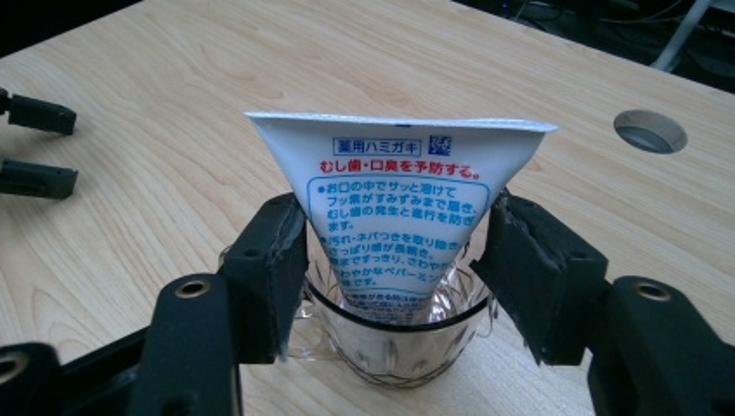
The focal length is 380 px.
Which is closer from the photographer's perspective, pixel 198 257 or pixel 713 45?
pixel 198 257

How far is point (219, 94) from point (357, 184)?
30.9 centimetres

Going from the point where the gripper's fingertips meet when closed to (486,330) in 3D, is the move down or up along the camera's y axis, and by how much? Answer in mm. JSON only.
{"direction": "down", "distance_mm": 59}

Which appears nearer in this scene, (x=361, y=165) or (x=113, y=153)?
(x=361, y=165)

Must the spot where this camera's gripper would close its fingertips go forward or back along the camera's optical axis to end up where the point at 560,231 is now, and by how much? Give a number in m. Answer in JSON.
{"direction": "back", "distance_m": 0.033}

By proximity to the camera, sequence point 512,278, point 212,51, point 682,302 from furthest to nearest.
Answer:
point 212,51
point 512,278
point 682,302

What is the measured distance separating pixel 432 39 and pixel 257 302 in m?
0.370

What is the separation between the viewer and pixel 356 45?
1.236ft

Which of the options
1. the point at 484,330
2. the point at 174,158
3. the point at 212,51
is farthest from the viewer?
the point at 212,51

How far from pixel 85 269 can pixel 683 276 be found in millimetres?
359

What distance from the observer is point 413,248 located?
8.5cm

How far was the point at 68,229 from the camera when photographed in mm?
256

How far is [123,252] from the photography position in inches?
9.54

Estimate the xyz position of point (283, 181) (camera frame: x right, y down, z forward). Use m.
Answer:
(-0.060, -0.019, 0.272)

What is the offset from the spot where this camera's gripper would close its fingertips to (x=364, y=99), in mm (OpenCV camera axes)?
(-10, -99, 212)

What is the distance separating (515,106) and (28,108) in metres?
0.384

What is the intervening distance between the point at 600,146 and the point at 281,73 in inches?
10.89

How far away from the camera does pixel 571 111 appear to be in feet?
0.993

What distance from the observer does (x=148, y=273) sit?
0.233m

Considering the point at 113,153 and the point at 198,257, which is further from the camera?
the point at 113,153

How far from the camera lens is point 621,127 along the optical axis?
0.995 feet

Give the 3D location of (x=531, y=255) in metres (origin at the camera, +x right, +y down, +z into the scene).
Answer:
(0.035, 0.010, 0.080)

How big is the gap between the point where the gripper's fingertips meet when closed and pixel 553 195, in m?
0.183

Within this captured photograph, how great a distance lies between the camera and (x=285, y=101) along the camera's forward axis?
328mm

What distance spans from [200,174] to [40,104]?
0.142 metres

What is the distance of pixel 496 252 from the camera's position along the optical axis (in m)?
0.095

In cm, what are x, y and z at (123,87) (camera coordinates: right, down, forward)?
(-23.0, -11.4, 35.5)
